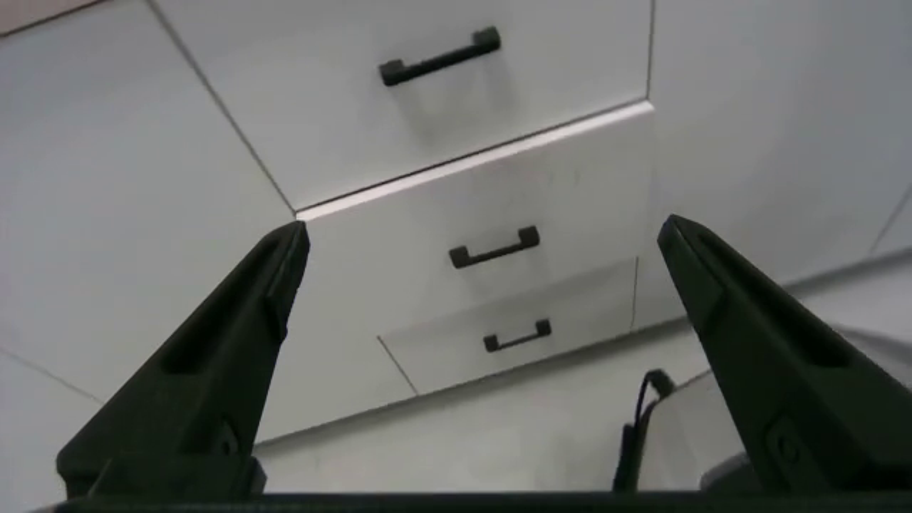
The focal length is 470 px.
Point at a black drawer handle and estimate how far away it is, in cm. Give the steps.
Location: (396, 73)
Edges: (382, 76), (500, 36)
Size in the image = √((500 - 382)² + (76 - 36)²) = 125 px
Actual size ≈ 10.0 cm
Depth = focal length × actual size / size in the image = 470 × 10.0 / 125 = 37.6 cm
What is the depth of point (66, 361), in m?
0.576
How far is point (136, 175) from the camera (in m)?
0.422
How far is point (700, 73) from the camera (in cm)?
45.1
